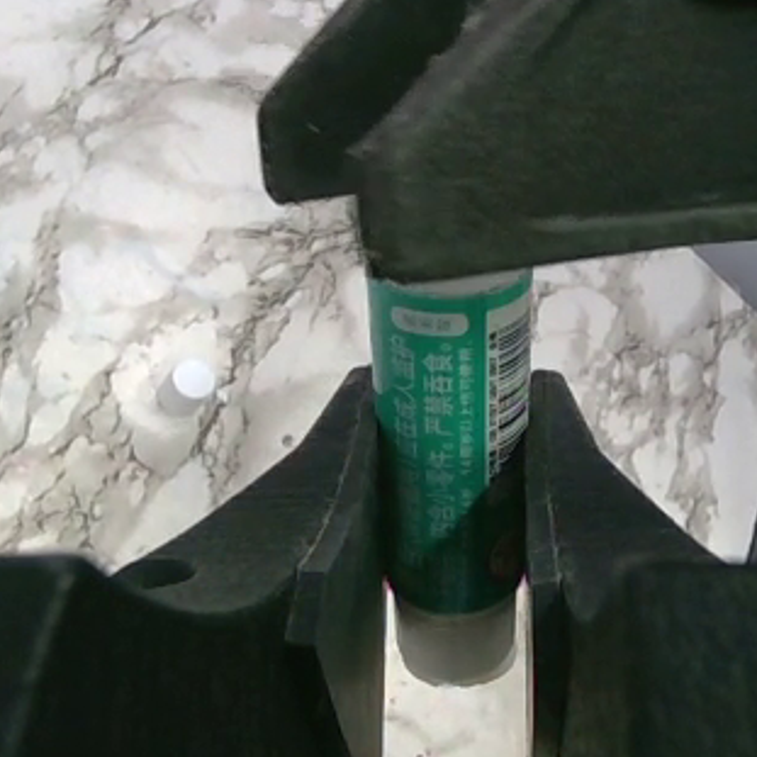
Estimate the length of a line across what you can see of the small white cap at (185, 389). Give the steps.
Physical size: about 2.8 cm
Edge pixels: (164, 410), (209, 366)
Size in the image = sqrt((209 - 164)^2 + (410 - 366)^2) = 63 px
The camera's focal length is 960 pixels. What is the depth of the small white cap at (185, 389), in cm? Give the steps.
Depth = focal length * physical size / size in the image = 960 * 2.8 / 63 = 42.7 cm
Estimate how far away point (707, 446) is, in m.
0.643
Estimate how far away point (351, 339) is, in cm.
51.1
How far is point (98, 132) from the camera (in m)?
0.482
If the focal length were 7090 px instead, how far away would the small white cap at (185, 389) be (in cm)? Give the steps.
Depth = focal length * physical size / size in the image = 7090 * 2.8 / 63 = 315.1 cm
